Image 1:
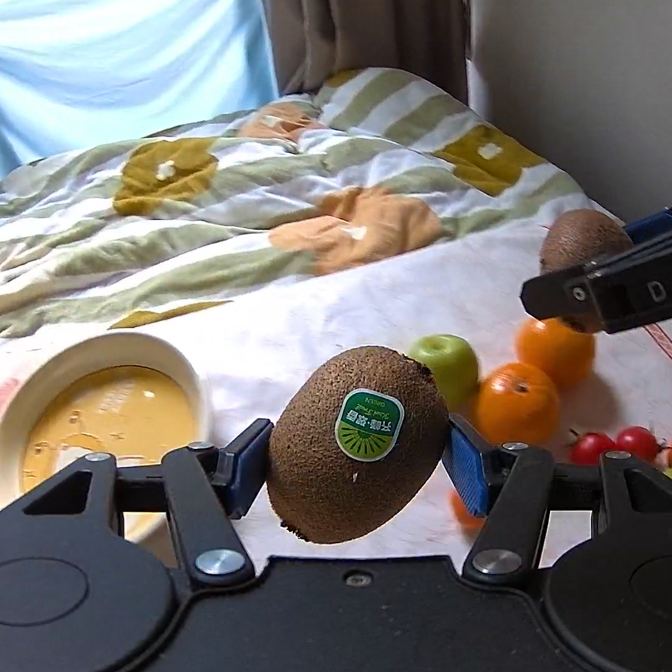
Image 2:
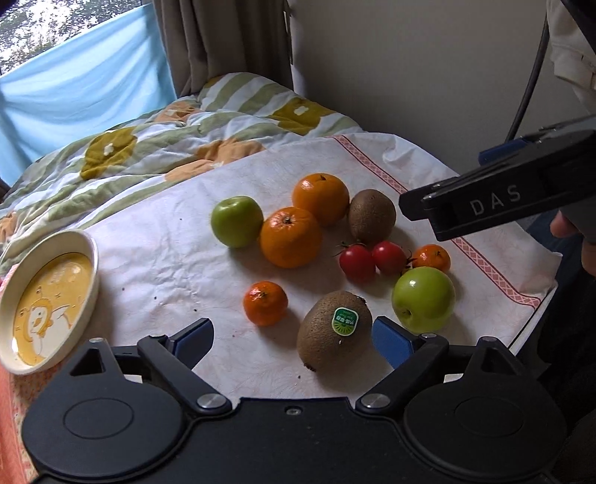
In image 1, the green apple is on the right.
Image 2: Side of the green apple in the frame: right.
